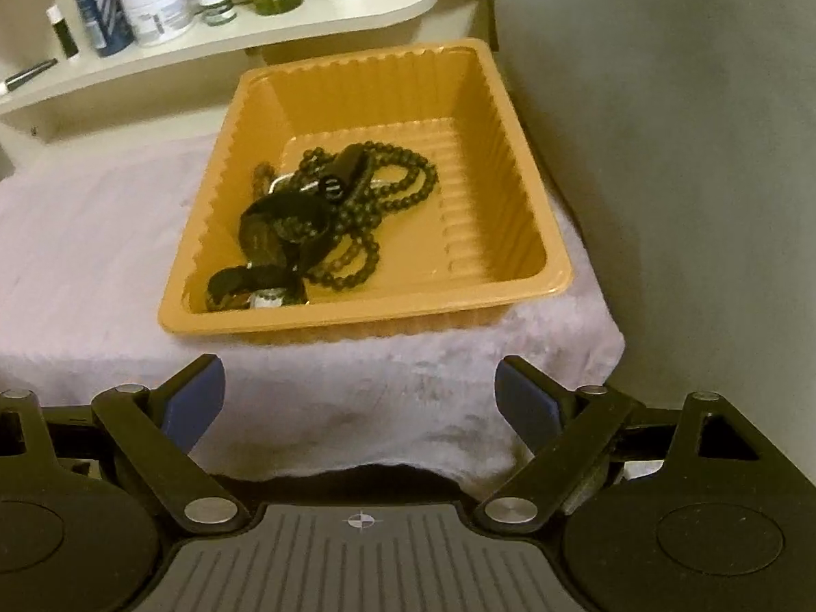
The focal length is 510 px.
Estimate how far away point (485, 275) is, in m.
0.323
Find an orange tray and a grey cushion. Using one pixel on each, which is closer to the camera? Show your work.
Orange tray: at (481, 246), depth ≈ 33.9 cm
Grey cushion: at (705, 61), depth ≈ 21.2 cm
Compare the depths: 21.2 < 33.9
Closer to the camera: grey cushion
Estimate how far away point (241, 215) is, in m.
0.330
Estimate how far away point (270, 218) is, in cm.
32.6
